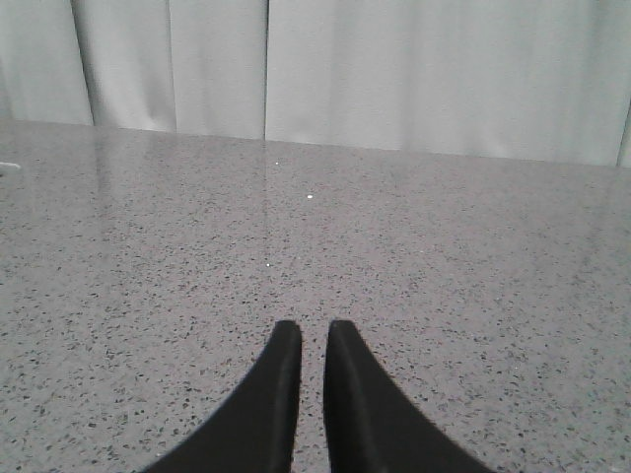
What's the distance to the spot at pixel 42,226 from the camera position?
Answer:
37.0 centimetres
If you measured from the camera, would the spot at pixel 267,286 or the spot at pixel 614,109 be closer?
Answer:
The spot at pixel 267,286
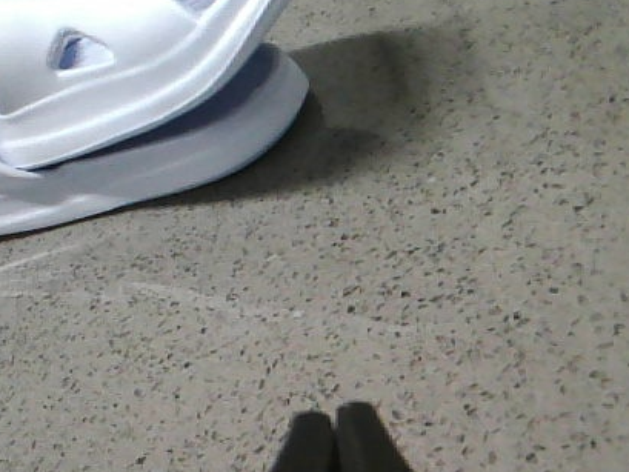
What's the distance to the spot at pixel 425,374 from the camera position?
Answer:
19.8 centimetres
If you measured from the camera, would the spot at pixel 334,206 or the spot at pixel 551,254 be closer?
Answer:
The spot at pixel 551,254
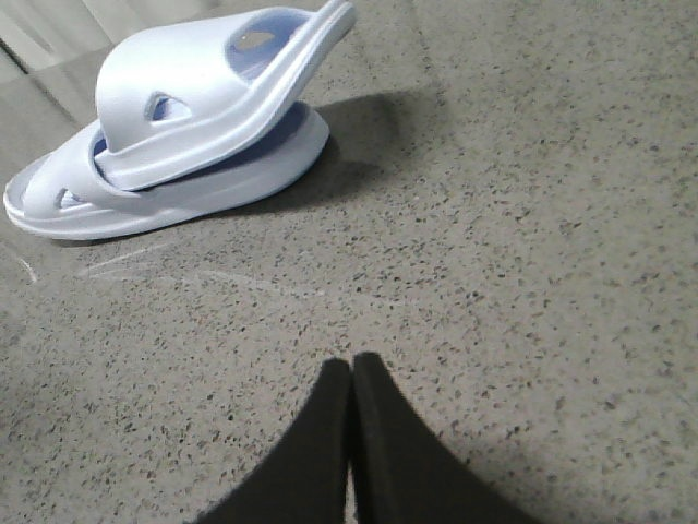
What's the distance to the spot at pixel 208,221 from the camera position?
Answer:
31.9 centimetres
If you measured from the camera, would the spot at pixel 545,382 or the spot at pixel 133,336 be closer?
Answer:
The spot at pixel 545,382
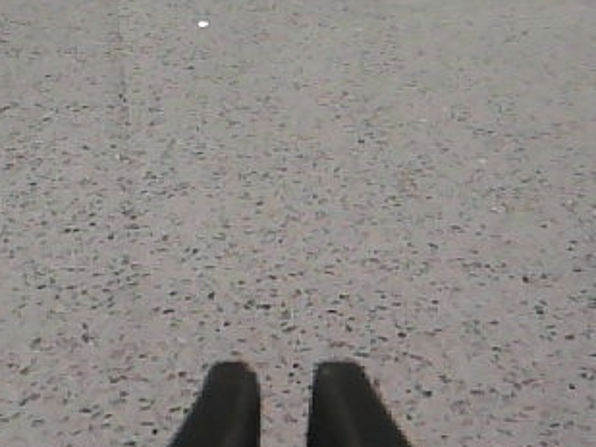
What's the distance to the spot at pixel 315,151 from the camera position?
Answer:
33.1 centimetres
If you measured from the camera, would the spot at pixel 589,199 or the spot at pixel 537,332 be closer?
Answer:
The spot at pixel 537,332
